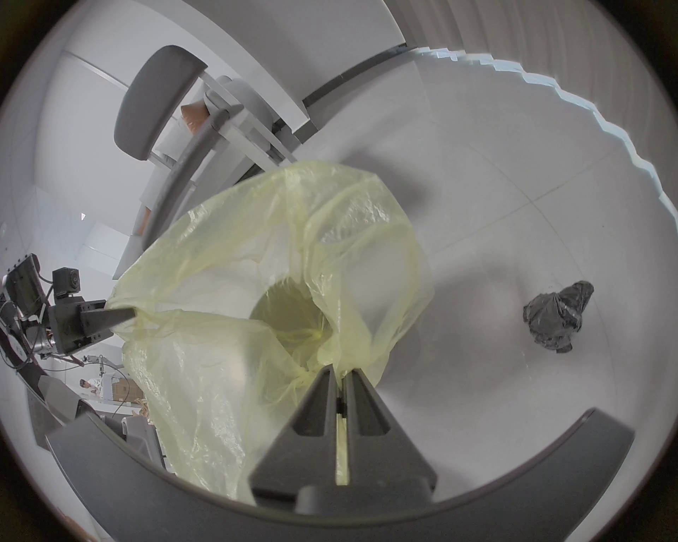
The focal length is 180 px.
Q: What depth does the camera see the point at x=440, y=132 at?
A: ~0.486 meters
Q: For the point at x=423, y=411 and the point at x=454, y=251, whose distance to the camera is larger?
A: the point at x=454, y=251
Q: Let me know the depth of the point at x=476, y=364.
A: ~0.277 meters
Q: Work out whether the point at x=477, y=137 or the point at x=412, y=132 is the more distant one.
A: the point at x=412, y=132
